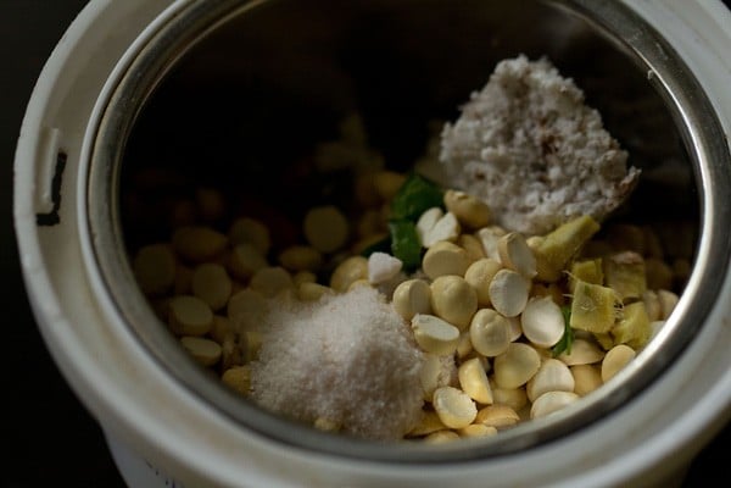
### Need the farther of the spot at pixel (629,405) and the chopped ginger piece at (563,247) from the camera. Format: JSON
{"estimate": "chopped ginger piece at (563,247)"}

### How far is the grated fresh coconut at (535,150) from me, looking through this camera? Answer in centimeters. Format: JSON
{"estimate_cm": 24.9}

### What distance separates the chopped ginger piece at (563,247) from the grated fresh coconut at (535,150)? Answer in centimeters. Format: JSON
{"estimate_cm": 1.9}

